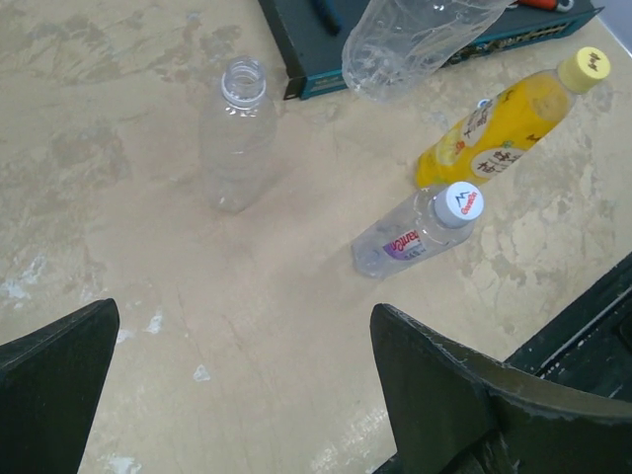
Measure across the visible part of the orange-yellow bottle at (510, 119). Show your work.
True size: about 5.7 cm
Endpoints: (494, 97), (531, 146)
Size in pixels = sqrt((531 - 494)^2 + (146 - 97)^2) = 61 px
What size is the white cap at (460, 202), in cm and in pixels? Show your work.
True size: about 3.6 cm
Endpoints: (439, 218), (479, 190)
Size in pixels = sqrt((479 - 439)^2 + (218 - 190)^2) = 49 px
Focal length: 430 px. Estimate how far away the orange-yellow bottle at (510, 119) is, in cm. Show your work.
Distance = focal length * true size / size in pixels = 430 * 5.7 / 61 = 40.2 cm
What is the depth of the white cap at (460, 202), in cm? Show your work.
Distance = focal length * true size / size in pixels = 430 * 3.6 / 49 = 31.6 cm
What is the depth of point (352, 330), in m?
0.465
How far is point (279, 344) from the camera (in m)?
0.450
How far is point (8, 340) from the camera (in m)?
0.414
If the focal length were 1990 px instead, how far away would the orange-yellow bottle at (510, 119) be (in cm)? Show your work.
Distance = focal length * true size / size in pixels = 1990 * 5.7 / 61 = 186.0 cm
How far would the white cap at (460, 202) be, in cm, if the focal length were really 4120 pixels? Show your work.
Distance = focal length * true size / size in pixels = 4120 * 3.6 / 49 = 302.7 cm
